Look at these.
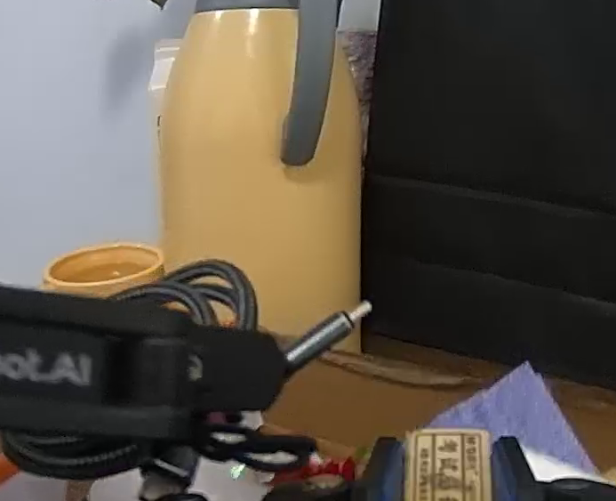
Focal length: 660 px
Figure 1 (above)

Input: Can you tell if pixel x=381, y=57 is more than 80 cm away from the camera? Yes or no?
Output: No.
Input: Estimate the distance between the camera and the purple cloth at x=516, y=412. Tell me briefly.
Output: It's roughly 22.2 cm from the lens.
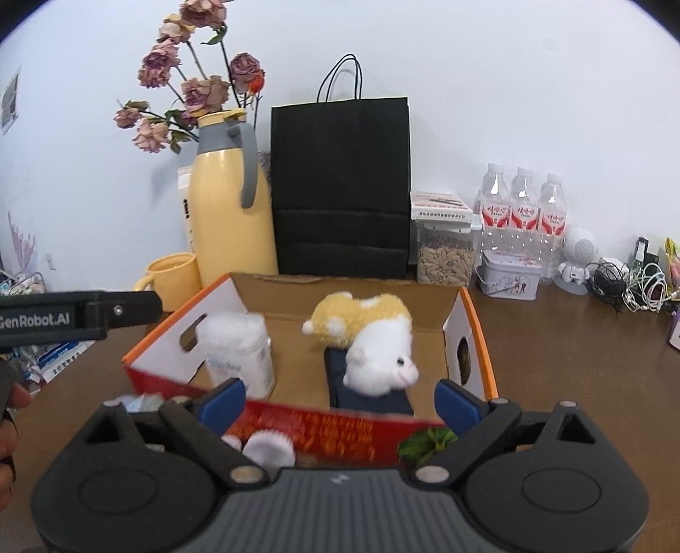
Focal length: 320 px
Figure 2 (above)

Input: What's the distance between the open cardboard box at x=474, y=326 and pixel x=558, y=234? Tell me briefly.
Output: Best guess: 38.6 cm.
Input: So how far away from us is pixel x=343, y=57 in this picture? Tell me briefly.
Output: Depth: 46.3 cm.
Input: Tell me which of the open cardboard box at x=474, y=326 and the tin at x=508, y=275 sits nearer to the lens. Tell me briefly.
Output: The closer one is the open cardboard box.
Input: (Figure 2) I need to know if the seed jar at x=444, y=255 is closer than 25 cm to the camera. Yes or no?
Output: No.
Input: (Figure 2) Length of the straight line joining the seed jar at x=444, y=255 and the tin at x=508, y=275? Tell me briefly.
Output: Estimated: 11.8 cm.
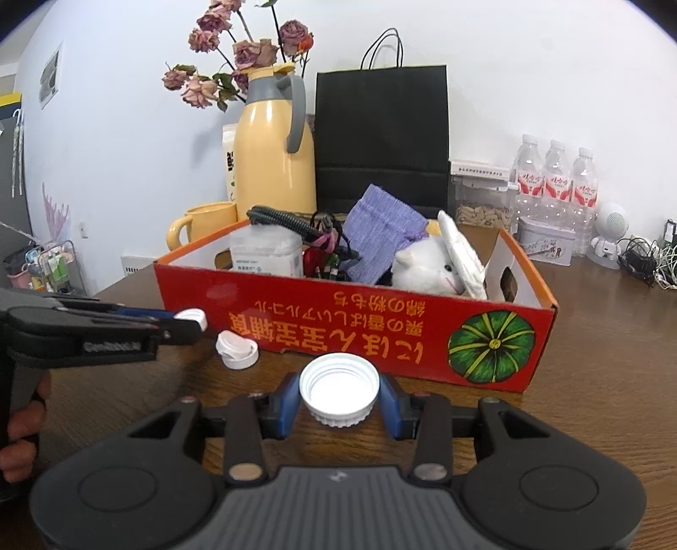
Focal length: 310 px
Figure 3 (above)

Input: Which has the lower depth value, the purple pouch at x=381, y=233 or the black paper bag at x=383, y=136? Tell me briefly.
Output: The purple pouch.
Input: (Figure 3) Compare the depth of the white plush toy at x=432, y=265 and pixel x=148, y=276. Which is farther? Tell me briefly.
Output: Pixel x=148, y=276 is further away.
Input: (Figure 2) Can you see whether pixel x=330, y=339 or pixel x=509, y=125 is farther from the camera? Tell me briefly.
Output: I'd go with pixel x=509, y=125.
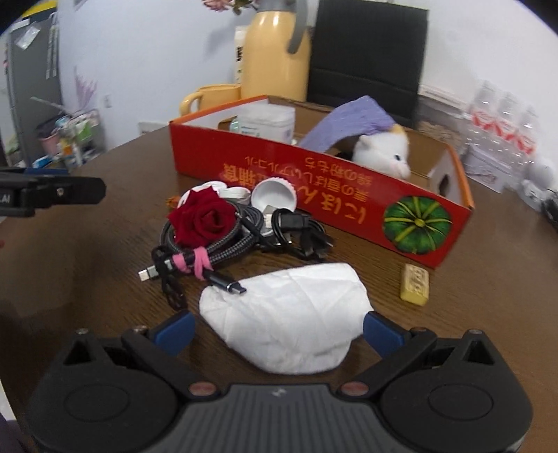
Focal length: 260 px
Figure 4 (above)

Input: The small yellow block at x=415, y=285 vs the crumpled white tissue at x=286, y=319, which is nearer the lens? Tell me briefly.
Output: The crumpled white tissue sits closer.
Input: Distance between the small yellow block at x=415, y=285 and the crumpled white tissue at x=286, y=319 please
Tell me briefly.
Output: Approximately 11.2 cm.
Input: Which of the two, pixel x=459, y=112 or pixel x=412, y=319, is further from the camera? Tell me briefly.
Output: My answer is pixel x=459, y=112.
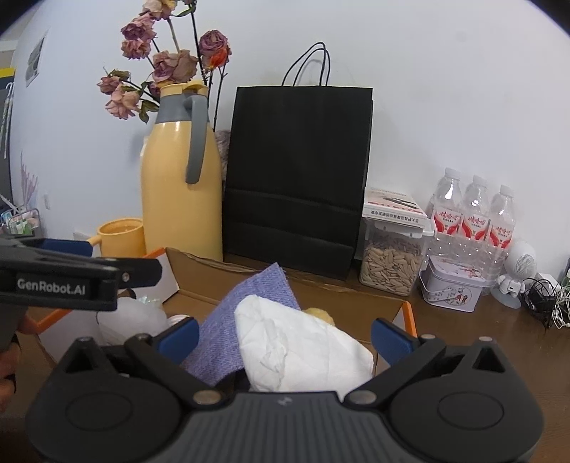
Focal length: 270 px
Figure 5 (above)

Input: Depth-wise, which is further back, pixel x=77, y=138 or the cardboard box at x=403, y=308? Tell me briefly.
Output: Pixel x=77, y=138, by depth.
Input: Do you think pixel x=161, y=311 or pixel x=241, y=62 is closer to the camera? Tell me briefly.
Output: Looks like pixel x=161, y=311.
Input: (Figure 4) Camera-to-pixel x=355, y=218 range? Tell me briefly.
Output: It's about 22.4 cm away.
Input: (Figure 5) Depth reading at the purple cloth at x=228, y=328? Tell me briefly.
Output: It's roughly 21.6 cm from the lens.
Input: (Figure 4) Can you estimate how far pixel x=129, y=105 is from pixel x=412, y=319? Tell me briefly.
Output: Straight line: 151.9 cm.
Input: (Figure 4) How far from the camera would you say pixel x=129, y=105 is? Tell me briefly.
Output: Depth: 105.6 cm.
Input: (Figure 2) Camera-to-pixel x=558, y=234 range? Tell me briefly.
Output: The depth is 49.8 cm.
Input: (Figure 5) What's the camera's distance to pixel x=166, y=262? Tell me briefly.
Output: Approximately 35.3 cm.
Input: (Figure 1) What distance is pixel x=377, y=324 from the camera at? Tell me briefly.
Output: Maybe 54.1 cm.
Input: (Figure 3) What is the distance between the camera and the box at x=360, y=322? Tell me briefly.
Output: Maybe 20.9 cm.
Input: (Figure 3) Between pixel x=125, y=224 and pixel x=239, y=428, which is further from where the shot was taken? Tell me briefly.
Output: Pixel x=125, y=224, I'd say.
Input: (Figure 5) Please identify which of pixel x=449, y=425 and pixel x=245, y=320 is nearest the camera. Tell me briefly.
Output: That would be pixel x=449, y=425.
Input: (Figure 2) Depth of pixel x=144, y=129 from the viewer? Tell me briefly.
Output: About 42.0 cm from the camera.
